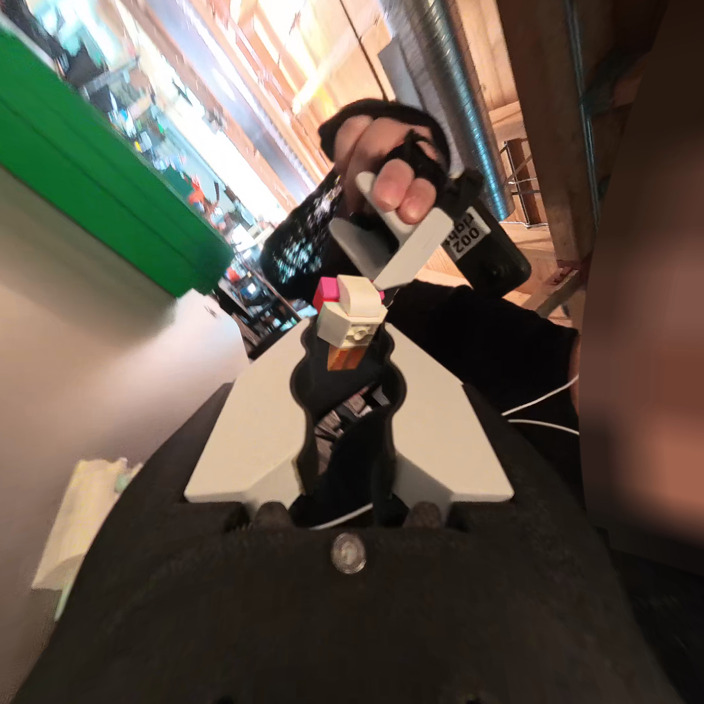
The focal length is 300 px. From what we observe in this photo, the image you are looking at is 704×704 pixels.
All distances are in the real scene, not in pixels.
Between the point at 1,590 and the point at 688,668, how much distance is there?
0.865 ft

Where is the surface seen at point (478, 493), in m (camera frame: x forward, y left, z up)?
(0.064, -0.027, -0.030)

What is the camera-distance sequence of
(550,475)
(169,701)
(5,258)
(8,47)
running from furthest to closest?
(8,47) → (5,258) → (550,475) → (169,701)

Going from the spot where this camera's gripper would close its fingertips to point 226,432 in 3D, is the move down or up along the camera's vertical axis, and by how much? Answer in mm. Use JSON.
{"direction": "down", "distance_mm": 36}

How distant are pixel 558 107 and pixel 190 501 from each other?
278.9 centimetres

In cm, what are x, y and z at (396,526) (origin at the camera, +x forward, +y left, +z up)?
(20.6, -3.1, -12.2)

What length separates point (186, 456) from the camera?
0.071m

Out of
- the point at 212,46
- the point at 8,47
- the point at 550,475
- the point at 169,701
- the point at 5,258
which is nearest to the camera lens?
the point at 169,701

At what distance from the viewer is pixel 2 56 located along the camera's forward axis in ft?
0.835

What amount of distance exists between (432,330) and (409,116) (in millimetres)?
238

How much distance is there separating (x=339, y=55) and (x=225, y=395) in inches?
175.90

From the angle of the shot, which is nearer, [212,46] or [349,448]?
[349,448]

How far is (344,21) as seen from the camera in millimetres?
3250

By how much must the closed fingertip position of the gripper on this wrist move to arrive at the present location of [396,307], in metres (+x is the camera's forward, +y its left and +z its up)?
(0.274, -0.065, 0.050)

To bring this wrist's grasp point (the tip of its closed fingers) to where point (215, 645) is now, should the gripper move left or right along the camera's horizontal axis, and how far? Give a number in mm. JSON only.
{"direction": "left", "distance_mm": 19}

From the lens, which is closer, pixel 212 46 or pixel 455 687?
pixel 455 687

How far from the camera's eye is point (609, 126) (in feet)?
6.850

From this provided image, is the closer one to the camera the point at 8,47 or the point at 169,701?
the point at 169,701

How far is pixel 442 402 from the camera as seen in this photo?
8.7 cm

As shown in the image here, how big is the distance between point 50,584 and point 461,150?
2902 millimetres

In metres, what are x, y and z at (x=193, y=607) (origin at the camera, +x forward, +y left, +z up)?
(0.044, 0.024, -0.038)

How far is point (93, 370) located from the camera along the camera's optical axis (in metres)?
0.176

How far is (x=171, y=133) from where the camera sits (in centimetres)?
459.8

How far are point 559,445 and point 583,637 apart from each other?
0.239m

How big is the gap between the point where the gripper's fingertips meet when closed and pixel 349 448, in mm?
182

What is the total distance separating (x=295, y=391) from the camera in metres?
0.090

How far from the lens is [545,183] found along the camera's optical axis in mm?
2295
